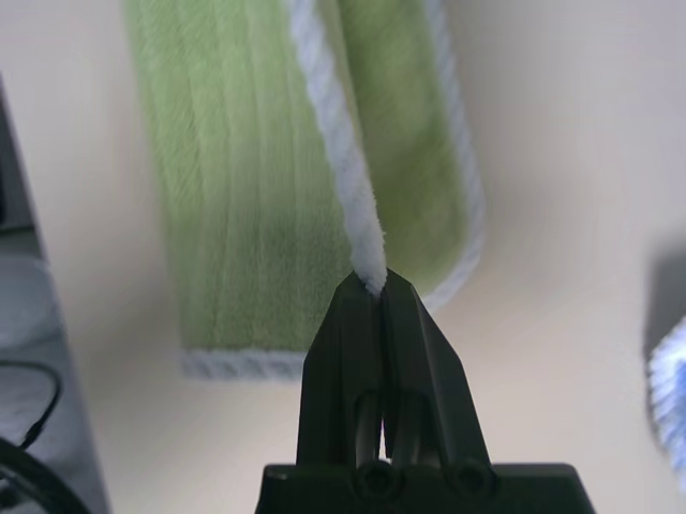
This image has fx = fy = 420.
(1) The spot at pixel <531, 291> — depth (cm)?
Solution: Roughly 17.4 centimeters.
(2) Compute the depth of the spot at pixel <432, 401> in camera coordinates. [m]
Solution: Roughly 0.078 meters.
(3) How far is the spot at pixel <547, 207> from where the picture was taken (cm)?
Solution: Roughly 16.9 centimeters.
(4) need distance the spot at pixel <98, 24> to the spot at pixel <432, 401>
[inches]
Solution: Roughly 7.4 inches.
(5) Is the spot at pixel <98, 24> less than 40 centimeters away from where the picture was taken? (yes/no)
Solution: Yes.
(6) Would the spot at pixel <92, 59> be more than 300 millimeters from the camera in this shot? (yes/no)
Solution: No.
